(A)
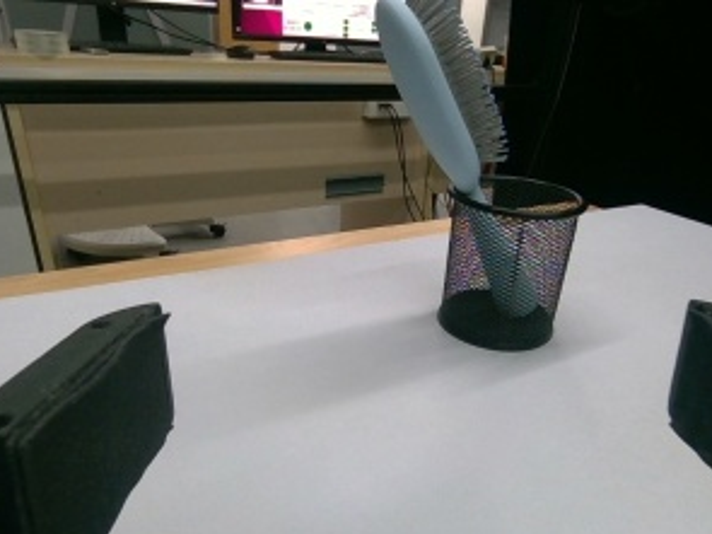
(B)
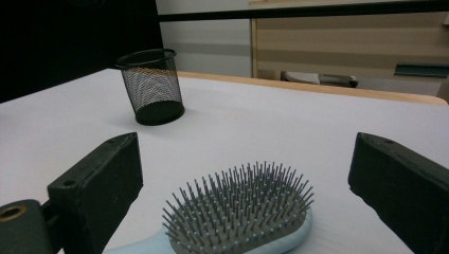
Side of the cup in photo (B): left.
